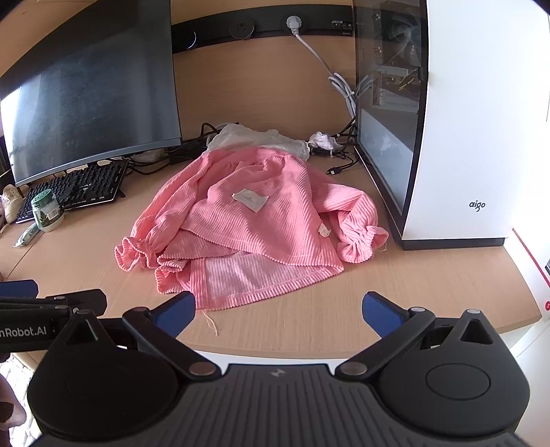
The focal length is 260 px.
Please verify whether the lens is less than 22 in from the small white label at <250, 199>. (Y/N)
Y

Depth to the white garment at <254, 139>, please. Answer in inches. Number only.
22.8

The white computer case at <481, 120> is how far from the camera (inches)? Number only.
8.3

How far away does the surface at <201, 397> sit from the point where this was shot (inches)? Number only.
1.8

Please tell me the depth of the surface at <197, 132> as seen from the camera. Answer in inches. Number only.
25.7

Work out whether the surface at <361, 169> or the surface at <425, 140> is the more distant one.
surface at <361, 169>

